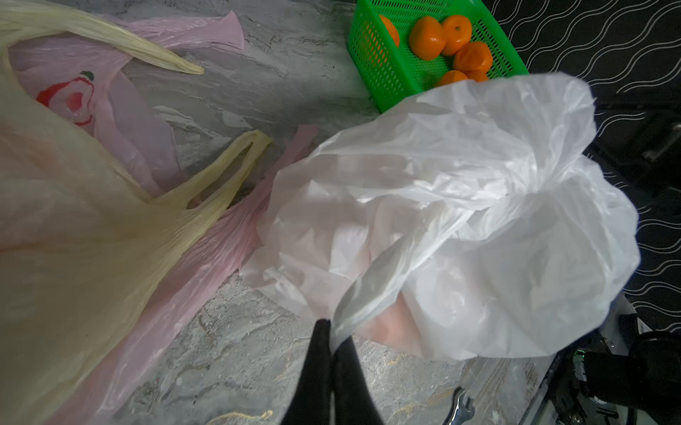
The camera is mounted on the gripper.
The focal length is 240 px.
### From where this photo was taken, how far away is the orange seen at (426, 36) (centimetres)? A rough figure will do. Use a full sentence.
Looking through the camera, the orange seen at (426, 36) is about 48 cm away.

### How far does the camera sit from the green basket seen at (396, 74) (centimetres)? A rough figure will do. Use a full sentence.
The green basket seen at (396, 74) appears at a camera distance of 34 cm.

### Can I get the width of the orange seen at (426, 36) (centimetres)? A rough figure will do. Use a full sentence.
A gripper closing on the orange seen at (426, 36) needs an opening of about 7 cm.

